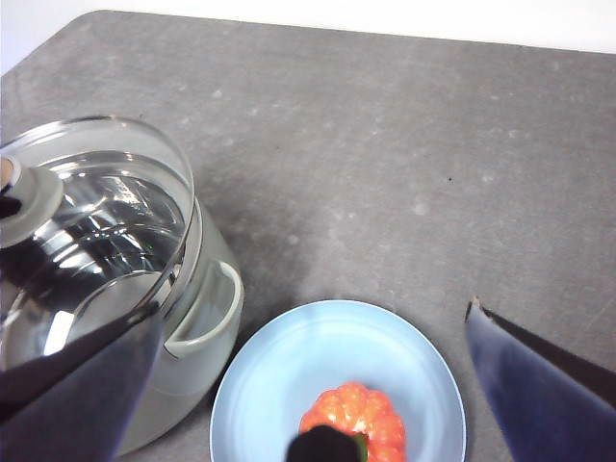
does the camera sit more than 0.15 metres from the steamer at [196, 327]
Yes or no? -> yes
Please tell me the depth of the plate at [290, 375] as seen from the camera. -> 38.8 centimetres
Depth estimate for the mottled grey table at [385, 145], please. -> 54.5 centimetres
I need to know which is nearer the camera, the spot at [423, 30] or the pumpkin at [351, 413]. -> the pumpkin at [351, 413]
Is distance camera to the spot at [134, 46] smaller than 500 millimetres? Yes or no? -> no
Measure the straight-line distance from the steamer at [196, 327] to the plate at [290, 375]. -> 11.6 centimetres
